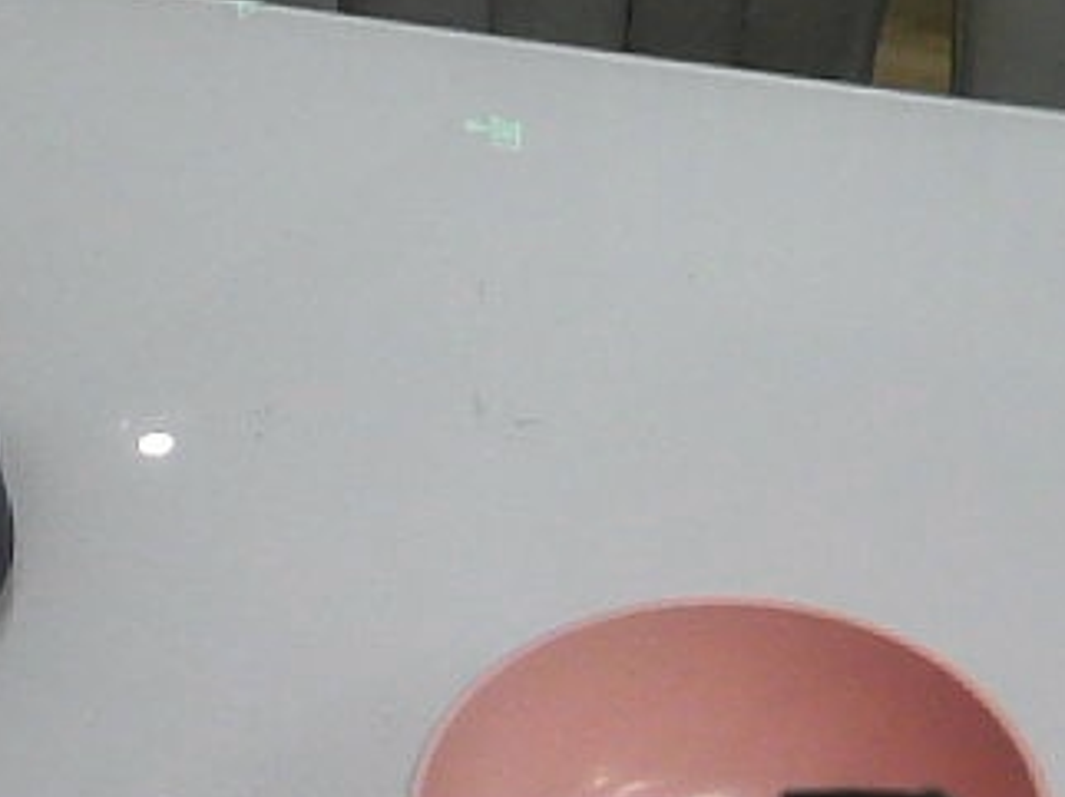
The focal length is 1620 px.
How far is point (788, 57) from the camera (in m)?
1.309
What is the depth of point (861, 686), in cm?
39.0
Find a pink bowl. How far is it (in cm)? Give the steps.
Pixel: (719, 706)
Edge pixels: (415, 793), (1014, 733)
Span in the image = sqrt((1014 - 415)^2 + (793 - 733)^2) = 602 px
Actual span: about 13.6 cm
Depth = focal length * actual span / span in the image = 1620 * 13.6 / 602 = 36.6 cm
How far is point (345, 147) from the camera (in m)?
0.799
